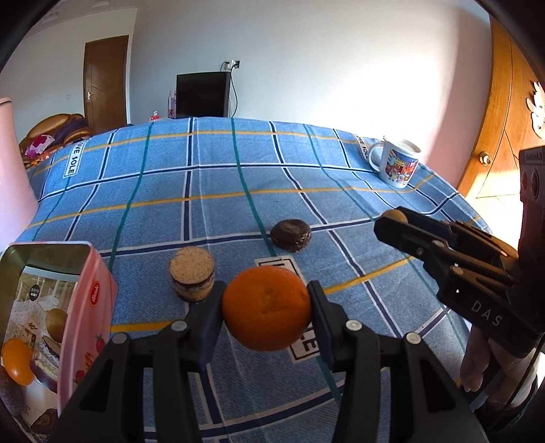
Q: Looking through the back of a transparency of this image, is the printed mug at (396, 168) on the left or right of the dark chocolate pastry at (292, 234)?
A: left
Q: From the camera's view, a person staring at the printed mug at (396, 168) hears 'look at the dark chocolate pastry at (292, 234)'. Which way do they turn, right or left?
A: left
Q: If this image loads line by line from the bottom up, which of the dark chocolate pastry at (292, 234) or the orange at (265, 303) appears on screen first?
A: the orange
